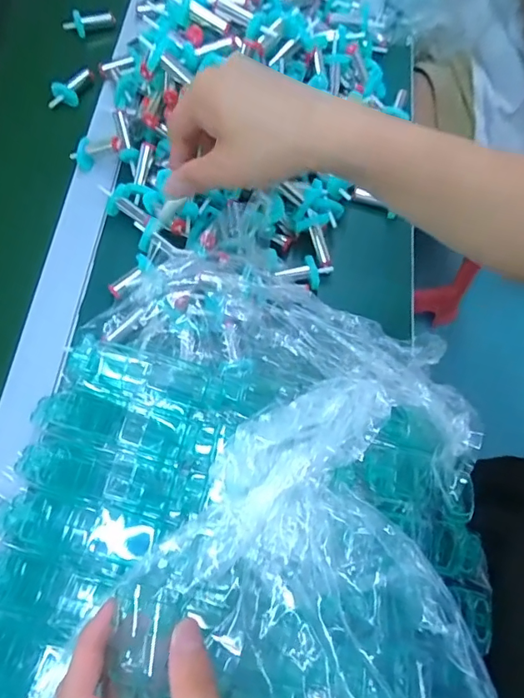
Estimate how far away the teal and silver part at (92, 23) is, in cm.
55.3
